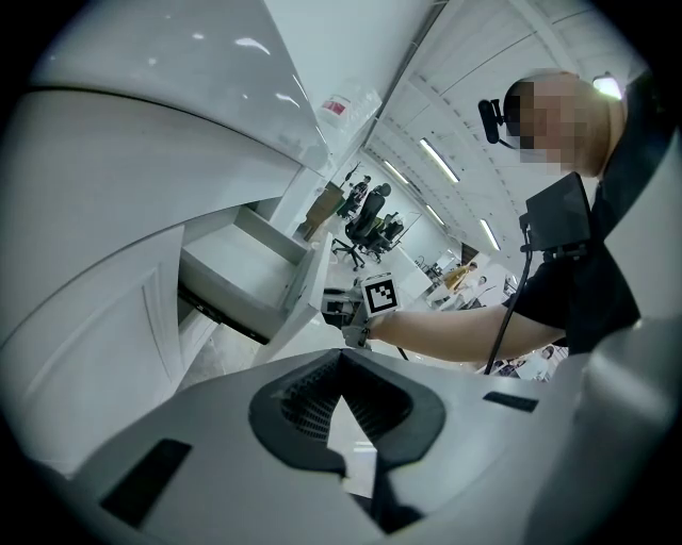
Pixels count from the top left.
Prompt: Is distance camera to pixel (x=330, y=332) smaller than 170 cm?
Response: Yes.

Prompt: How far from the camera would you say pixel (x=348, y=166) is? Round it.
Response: In camera coordinates, pixel (x=348, y=166) has a depth of 486 cm.

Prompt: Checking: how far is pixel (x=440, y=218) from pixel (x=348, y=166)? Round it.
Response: From pixel (x=440, y=218) to pixel (x=348, y=166) it is 395 cm.

